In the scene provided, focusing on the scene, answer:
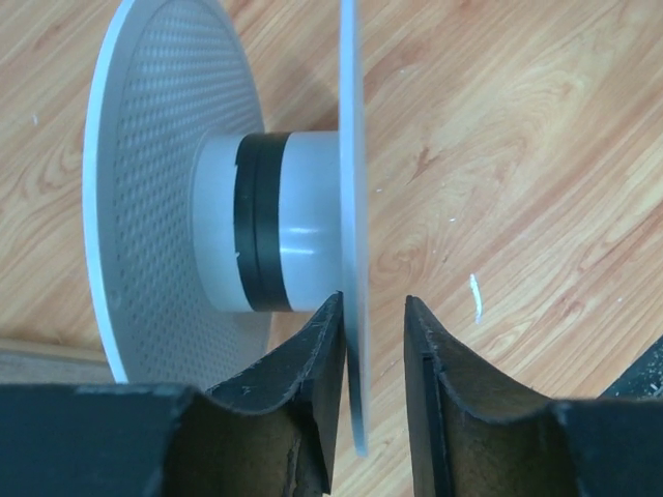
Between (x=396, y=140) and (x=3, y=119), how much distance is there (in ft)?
0.882

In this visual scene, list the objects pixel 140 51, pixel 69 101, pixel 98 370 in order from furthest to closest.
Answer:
pixel 69 101 > pixel 98 370 > pixel 140 51

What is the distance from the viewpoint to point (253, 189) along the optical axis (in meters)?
0.168

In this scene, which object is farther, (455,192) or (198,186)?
(455,192)

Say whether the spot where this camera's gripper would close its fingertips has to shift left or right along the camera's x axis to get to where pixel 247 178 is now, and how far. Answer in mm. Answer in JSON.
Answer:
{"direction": "left", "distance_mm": 45}

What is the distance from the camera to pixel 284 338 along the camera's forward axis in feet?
1.025

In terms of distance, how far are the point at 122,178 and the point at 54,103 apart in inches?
9.49

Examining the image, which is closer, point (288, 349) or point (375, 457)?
point (288, 349)

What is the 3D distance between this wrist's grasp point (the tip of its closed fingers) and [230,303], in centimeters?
6.4

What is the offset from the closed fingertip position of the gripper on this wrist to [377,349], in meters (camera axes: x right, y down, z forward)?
(0.017, 0.051, 0.158)

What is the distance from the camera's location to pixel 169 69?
0.160m

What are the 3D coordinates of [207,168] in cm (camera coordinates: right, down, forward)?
(-4.6, -3.0, 17.6)

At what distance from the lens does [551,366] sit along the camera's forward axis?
29.5cm

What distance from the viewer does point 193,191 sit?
0.173 metres

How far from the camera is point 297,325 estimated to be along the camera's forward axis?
31.3 centimetres

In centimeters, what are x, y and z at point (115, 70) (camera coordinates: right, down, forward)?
(-6.1, -5.1, 13.4)

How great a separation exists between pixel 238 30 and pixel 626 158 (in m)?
0.280

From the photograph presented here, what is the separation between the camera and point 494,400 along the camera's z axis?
0.067 meters

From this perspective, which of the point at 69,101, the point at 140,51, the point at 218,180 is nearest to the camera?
the point at 140,51

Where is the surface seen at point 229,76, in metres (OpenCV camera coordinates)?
(-0.044, -0.076, 0.202)

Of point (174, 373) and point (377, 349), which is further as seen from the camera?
point (377, 349)

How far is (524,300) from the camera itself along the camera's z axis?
296 millimetres

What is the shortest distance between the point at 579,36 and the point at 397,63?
0.127 m

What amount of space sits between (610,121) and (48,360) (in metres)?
0.403

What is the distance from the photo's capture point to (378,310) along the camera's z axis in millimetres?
306

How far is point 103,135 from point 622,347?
0.325 metres

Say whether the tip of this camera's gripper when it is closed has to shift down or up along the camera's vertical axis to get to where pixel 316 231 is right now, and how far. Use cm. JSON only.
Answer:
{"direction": "up", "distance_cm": 2.5}
